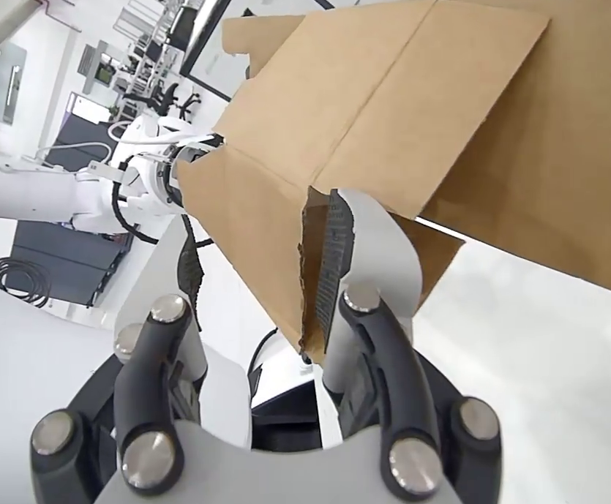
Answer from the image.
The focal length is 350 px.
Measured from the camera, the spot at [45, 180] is 490 millimeters away.
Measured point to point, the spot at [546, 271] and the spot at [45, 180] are 633 millimeters apart.
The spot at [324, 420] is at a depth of 430 millimeters.
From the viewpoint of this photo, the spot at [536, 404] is 267 millimeters away.
